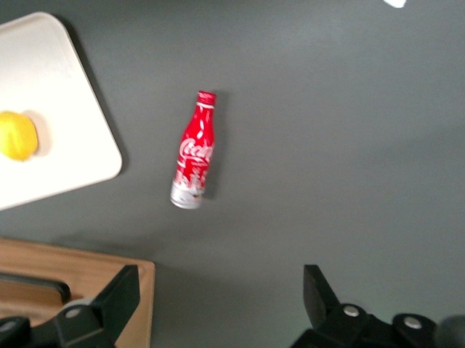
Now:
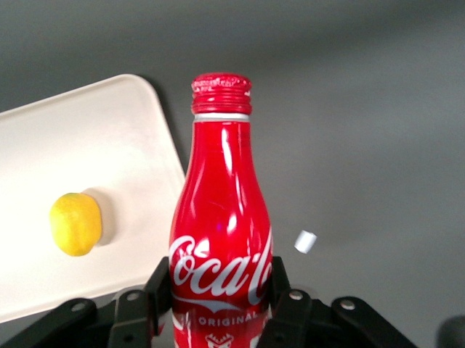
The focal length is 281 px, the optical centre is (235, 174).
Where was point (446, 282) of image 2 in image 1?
[317, 190]
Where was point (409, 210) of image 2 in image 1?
[280, 128]
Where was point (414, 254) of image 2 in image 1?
[288, 166]
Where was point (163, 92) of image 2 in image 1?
[76, 31]
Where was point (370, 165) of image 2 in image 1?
[244, 89]
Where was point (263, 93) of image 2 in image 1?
[152, 29]
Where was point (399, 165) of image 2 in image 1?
[268, 89]
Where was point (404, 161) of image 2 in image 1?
[272, 85]
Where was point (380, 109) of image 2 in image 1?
[248, 40]
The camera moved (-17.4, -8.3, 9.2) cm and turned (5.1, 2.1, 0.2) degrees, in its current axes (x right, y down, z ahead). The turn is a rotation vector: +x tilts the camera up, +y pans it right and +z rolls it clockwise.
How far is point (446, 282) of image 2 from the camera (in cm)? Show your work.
In image 1: (317, 190)
Lens distortion: small
With the camera's turn undone = (317, 190) rotated by (-5.1, -2.1, -0.2) degrees = (307, 215)
Shift in x = 307 − 446 = -139 px
Pixels from centre = 307 − 235 = 72 px
Depth = (focal length × move right − pixels from centre × move ahead) / shift = (281 × (-17.4) − 72 × 9.2) / (-139) = (-4889.4 − 662.4) / (-139) = -5551.8 / (-139) = 39.9 cm
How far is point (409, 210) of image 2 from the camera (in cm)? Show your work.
In image 1: (280, 128)
Lens distortion: small
With the camera's turn undone = (280, 128) rotated by (-5.1, -2.1, -0.2) degrees = (269, 153)
Shift in x = 269 − 409 = -140 px
Pixels from centre = 269 − 235 = 34 px
Depth = (focal length × move right − pixels from centre × move ahead) / shift = (281 × (-17.4) − 34 × 9.2) / (-140) = (-4889.4 − 312.8) / (-140) = -5202.2 / (-140) = 37.2 cm
